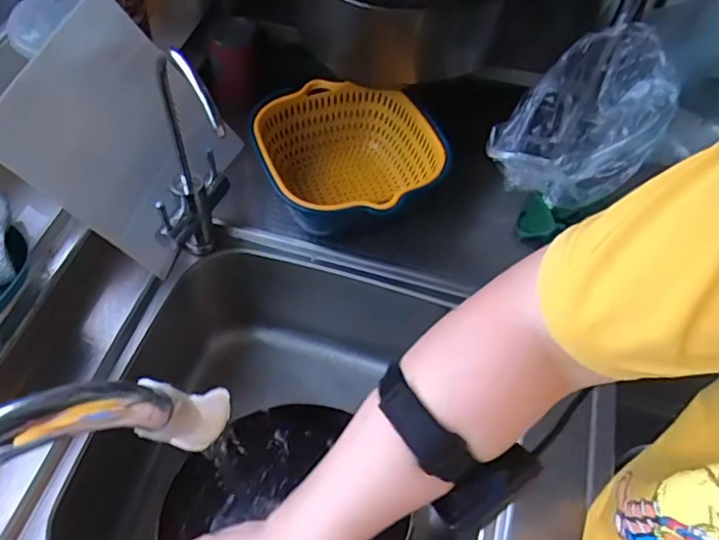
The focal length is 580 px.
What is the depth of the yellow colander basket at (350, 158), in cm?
70.2
